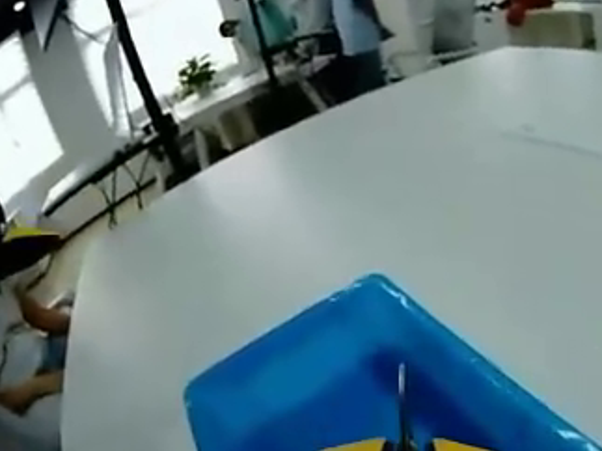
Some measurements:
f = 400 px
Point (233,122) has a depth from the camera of 2.8 meters.
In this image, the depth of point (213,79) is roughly 2.8 meters.
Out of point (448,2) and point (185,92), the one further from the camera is point (185,92).
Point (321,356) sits 0.2 meters from the camera.
